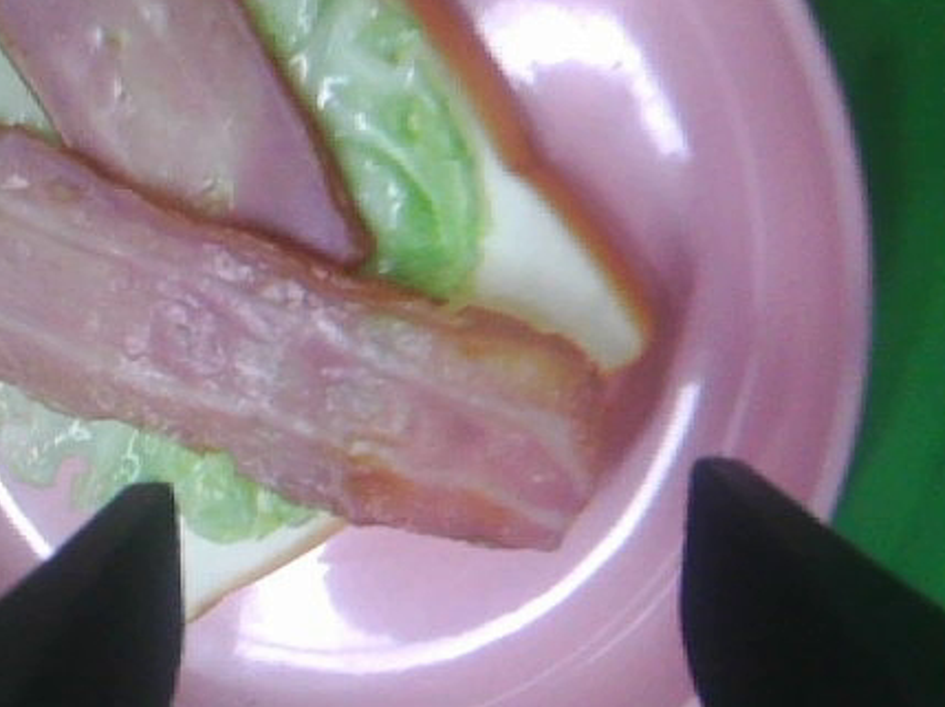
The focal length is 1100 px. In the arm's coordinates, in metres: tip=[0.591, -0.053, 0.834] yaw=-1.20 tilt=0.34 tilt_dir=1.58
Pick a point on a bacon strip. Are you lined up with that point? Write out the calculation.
Bacon strip: at (377, 404)
Going straight down, the gripper lands at: (530, 363)
Error right in the image ≈ -0.027 m
Error up in the image ≈ -0.011 m
Image right, in the arm's axes = (cos(yaw), sin(yaw)) = (cos(-1.20), sin(-1.20)) = (0.362, -0.932)
Image up, in the arm's axes = (-sin(yaw), cos(yaw)) = (0.932, 0.362)
Move = error right × image right + error up × image up = -0.027 × (0.362, -0.932) + (-0.011) × (0.932, 0.362) = (-0.020, 0.021) m
Target = tip + move = (0.591, -0.053) + (-0.020, 0.021) = (0.571, -0.032) m
Distance to move = √((-0.020)² + 0.021²) = 0.029 m
Lined up (within 0.02 m)? 0.029 ≥ 0.02, so no
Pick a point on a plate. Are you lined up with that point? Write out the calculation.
Plate: at (402, 681)
Going straight down, the gripper lands at: (530, 363)
Error right in the image ≈ -0.025 m
Error up in the image ≈ -0.073 m
Image right, in the arm's axes = (cos(yaw), sin(yaw)) = (cos(-1.20), sin(-1.20)) = (0.362, -0.932)
Image up, in the arm's axes = (-sin(yaw), cos(yaw)) = (0.932, 0.362)
Move = error right × image right + error up × image up = -0.025 × (0.362, -0.932) + (-0.073) × (0.932, 0.362) = (-0.077, -0.003) m
Target = tip + move = (0.591, -0.053) + (-0.077, -0.003) = (0.514, -0.056) m
Distance to move = √((-0.077)² + (-0.003)²) = 0.077 m
Lined up (within 0.02 m)? 0.077 ≥ 0.02, so no
